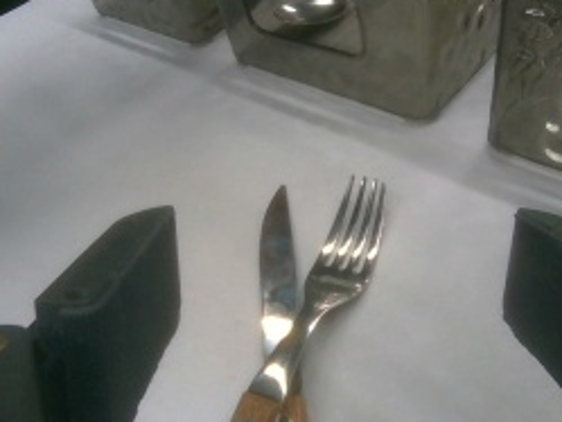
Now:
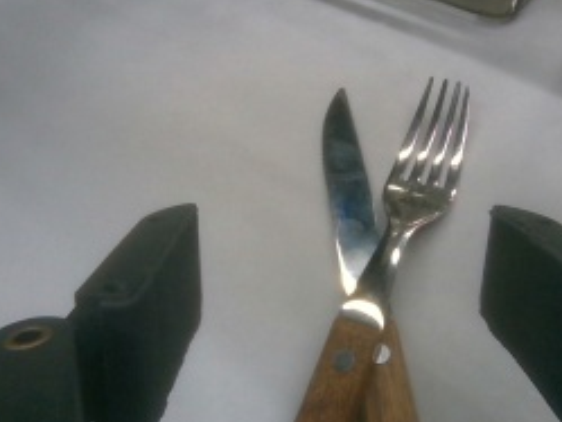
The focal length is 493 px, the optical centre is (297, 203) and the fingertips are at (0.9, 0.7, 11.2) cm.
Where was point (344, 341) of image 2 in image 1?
[246, 412]
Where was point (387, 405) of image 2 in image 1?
out of view
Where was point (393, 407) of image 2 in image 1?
out of view
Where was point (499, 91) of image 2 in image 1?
[417, 184]
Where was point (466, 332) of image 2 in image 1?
[369, 403]
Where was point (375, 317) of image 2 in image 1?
[279, 389]
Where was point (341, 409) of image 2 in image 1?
out of view
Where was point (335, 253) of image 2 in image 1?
[261, 333]
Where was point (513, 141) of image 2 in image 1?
[424, 229]
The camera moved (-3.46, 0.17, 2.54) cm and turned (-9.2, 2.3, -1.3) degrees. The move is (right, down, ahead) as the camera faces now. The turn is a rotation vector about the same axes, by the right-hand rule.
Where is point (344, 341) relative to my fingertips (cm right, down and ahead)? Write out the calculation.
Same point in image 1: (246, 412)
Lens distortion: small
Without the rotation = (246, 412) rotated by (9.2, -2.3, 1.3) degrees = (225, 323)
Disparity in x = 225 - 344 = -119 px
Pixels from centre = 225 - 297 = -72 px
Depth = (focal length * move right - pixels from centre * move ahead) / disparity = (493 * (-3.46) - (-72) * 2.54) / (-119) = (-1705.78 - (-182.88)) / (-119) = -1522.9 / (-119) = 12.8 cm
Right of the camera = (x - centre x) * depth / focal length = (344 - 297) * 12.8 / 493 = 1.2 cm
Down from the camera = (y - centre y) * depth / focal length = (341 - 203) * 12.8 / 493 = 3.6 cm
From the fingertips = (right, down, depth) - fingertips = (1.2, 3.6, 12.8) - (0.9, 0.7, 11.2) = (0.3, 2.9, 1.6) cm
If I closed now, would that point be between the fingertips? no
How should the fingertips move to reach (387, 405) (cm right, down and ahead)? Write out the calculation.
Same point in image 1: out of view, so can't triangulate
Estimated depth: about 12.8 cm
Right of the camera = (x - centre x) * depth / focal length = (387 - 297) * 12.8 / 493 = 2.3 cm
Down from the camera = (y - centre y) * depth / focal length = (405 - 203) * 12.8 / 493 = 5.2 cm
From the fingertips = (right, down, depth) - fingertips = (2.3, 5.2, 12.8) - (0.9, 0.7, 11.2) = (1.4, 4.5, 1.6) cm
If I closed now, would that point be between the fingertips? no
